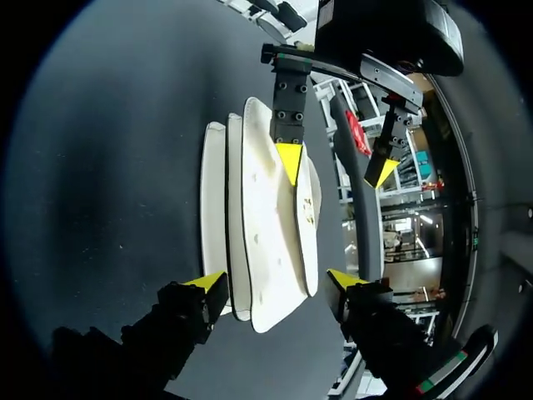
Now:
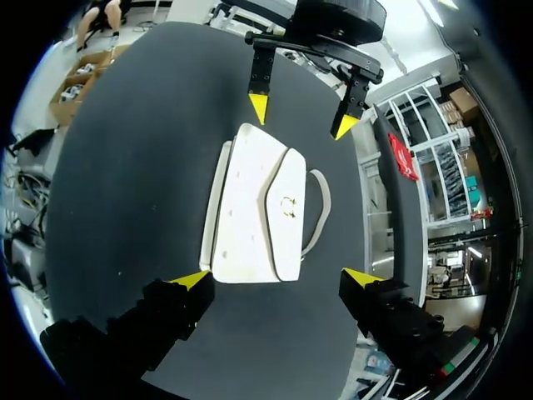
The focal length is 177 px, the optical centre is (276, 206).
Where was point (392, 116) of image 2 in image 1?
[341, 91]
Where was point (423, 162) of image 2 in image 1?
[371, 136]
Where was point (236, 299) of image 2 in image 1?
hidden
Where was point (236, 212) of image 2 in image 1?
[261, 234]
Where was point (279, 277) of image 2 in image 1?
[308, 293]
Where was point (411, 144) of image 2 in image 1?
[359, 119]
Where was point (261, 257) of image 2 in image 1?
[291, 280]
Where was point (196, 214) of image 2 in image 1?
[185, 239]
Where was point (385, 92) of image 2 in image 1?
hidden
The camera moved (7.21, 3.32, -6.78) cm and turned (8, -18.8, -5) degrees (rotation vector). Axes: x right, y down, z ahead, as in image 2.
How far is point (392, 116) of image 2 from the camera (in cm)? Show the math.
In image 1: (341, 91)
Lens distortion: too large to triangulate
Depth by eye ≈ 270.3 cm
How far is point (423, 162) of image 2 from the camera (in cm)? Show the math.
In image 1: (371, 136)
Lens distortion: too large to triangulate
Depth by eye ≈ 220.1 cm
